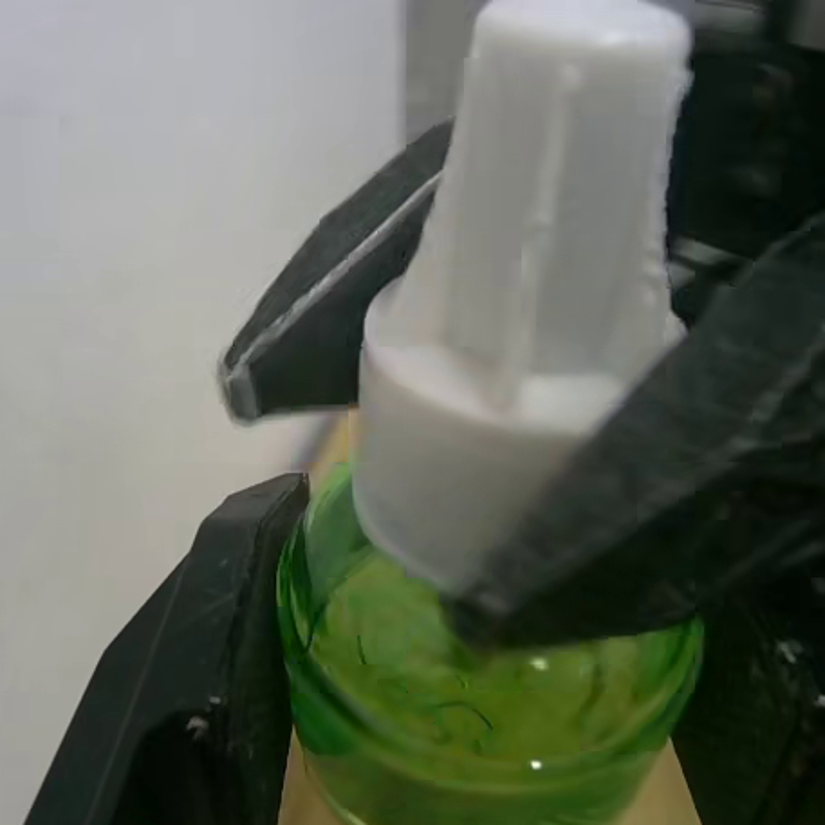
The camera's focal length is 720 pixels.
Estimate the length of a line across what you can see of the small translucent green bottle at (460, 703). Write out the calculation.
True size ≈ 4.0 cm
Endpoints: (281, 624), (642, 784)
Apparent size = √((642 − 281)² + (784 − 624)²) = 395 px
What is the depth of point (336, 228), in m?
0.067
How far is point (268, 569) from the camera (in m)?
0.068
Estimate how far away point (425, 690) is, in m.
0.065
